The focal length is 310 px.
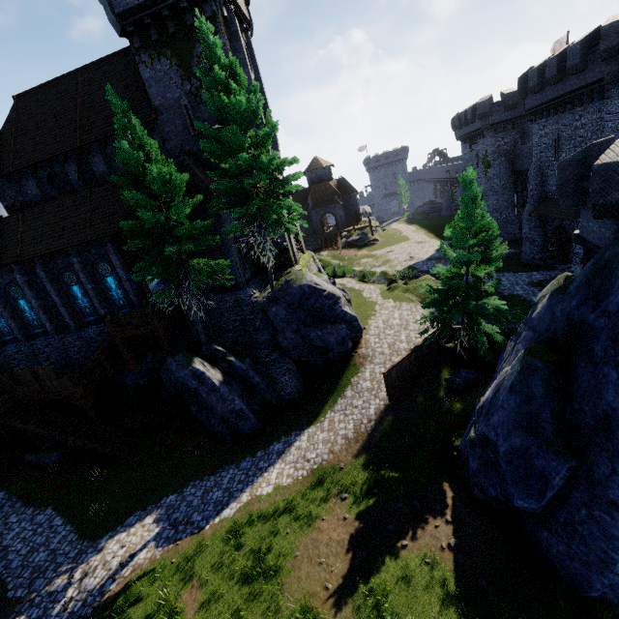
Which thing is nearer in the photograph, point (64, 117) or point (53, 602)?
point (53, 602)

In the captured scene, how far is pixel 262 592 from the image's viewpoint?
11539mm

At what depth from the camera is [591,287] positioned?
33.8 ft

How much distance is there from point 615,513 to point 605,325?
511 cm

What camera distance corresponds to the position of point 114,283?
22094 mm

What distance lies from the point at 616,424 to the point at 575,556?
433 centimetres

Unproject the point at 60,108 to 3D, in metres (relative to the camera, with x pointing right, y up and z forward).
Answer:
(-17.90, 14.43, 22.25)

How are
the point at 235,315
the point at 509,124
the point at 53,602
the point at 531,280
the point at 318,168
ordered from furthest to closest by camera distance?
the point at 318,168 > the point at 509,124 > the point at 531,280 > the point at 235,315 > the point at 53,602

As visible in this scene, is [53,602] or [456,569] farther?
[53,602]

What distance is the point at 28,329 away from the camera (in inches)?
960

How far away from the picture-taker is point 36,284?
74.8 ft

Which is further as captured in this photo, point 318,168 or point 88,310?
point 318,168

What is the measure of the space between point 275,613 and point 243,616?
1.19 metres

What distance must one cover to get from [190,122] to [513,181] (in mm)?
39272

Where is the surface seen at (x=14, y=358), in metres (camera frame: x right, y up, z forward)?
(-23.78, -3.93, 24.91)

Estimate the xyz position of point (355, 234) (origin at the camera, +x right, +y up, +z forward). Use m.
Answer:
(8.25, 13.46, 55.56)

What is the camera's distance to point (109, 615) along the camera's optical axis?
479 inches

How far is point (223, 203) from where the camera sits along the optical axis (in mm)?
16406

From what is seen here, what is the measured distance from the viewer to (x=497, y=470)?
1138 cm

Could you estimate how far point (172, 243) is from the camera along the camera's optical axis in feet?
54.1

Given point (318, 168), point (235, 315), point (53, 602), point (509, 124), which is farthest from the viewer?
point (318, 168)

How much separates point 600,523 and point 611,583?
5.00 ft

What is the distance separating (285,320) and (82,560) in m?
15.1
